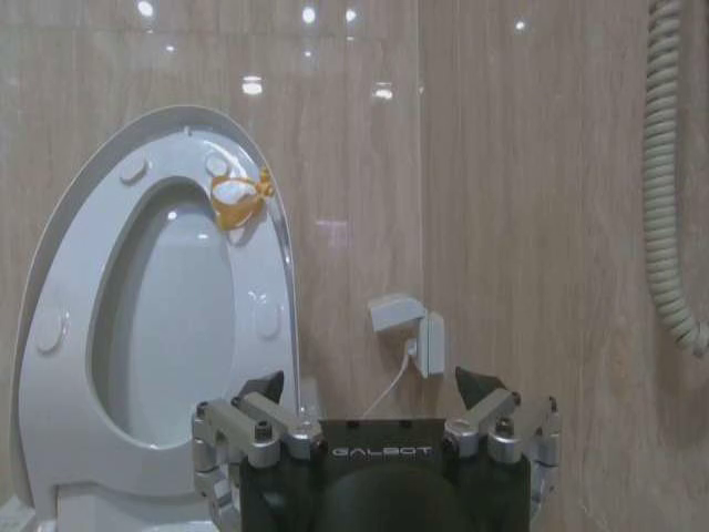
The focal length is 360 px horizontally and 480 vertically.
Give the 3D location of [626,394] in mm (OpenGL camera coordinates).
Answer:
(238, -80, -317)

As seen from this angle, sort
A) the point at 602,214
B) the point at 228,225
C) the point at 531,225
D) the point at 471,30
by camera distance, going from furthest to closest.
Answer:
1. the point at 471,30
2. the point at 228,225
3. the point at 531,225
4. the point at 602,214

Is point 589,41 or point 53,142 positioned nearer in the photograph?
point 589,41

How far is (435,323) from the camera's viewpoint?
75.3 cm

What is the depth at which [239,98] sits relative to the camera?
84.1cm

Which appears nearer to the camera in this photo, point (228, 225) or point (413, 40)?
point (228, 225)

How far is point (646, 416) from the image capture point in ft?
0.97

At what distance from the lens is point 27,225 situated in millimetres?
773

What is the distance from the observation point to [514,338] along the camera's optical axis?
49.9 cm

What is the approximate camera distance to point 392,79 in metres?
0.88

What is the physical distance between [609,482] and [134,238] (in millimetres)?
650

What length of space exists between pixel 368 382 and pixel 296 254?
11.03 inches

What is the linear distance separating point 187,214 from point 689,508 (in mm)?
646

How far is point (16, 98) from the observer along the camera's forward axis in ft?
2.56

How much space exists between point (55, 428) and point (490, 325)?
2.043ft

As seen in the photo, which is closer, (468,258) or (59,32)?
(468,258)

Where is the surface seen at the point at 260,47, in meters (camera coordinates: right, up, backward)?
(-0.234, 0.404, -0.849)

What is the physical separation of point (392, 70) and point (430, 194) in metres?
0.25

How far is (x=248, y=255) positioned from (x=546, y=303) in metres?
0.41

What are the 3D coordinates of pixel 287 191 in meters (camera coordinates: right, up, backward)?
(-0.168, 0.145, -0.841)

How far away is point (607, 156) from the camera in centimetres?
33.2

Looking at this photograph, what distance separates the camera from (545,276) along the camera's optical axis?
42.7 centimetres

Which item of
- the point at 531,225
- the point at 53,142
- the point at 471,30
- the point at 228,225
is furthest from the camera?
the point at 53,142
